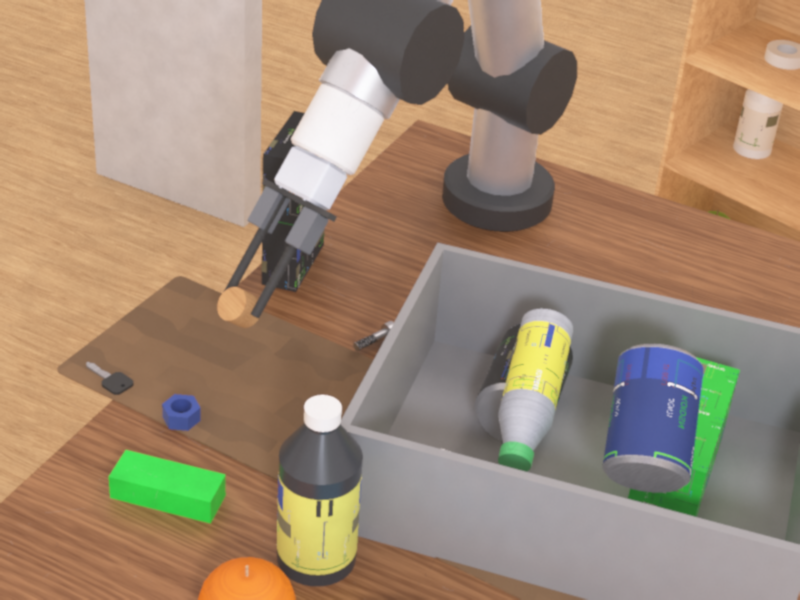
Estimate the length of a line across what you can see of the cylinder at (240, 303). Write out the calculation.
Actual size ≈ 3.3 cm
Opposite edges: (232, 323), (246, 292)
Size in the image = sqrt((246 - 232)^2 + (323 - 292)^2) = 34 px
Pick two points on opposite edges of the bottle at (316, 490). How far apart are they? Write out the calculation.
Actual size ≈ 6.8 cm
Opposite edges: (278, 488), (360, 493)
Size in the image = sqrt((360 - 278)^2 + (493 - 488)^2) = 82 px
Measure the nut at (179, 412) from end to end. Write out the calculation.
Actual size ≈ 3.6 cm
Opposite edges: (162, 412), (200, 412)
Size in the image = 200 - 162 = 38 px
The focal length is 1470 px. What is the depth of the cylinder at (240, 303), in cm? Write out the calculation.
Depth = focal length * actual size / size in the image = 1470 * 3.3 / 34 = 142.7 cm
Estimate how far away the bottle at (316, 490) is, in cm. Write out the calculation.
Depth = focal length * actual size / size in the image = 1470 * 6.8 / 82 = 121.9 cm
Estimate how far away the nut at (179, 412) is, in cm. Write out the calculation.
Depth = focal length * actual size / size in the image = 1470 * 3.6 / 38 = 139.3 cm
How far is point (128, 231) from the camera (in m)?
3.19
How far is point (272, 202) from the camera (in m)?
1.44
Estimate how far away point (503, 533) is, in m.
1.26
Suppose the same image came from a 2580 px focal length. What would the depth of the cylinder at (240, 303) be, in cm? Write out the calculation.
Depth = focal length * actual size / size in the image = 2580 * 3.3 / 34 = 250.4 cm
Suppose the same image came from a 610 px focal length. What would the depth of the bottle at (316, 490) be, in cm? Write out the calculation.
Depth = focal length * actual size / size in the image = 610 * 6.8 / 82 = 50.6 cm
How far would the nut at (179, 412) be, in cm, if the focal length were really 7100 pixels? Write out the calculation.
Depth = focal length * actual size / size in the image = 7100 * 3.6 / 38 = 672.6 cm
